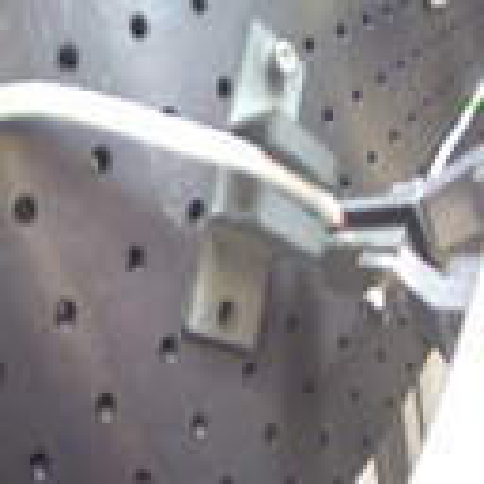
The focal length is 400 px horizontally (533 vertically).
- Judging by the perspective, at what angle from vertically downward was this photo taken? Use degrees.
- roughly 37°
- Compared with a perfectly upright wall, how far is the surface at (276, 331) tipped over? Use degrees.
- roughly 90°
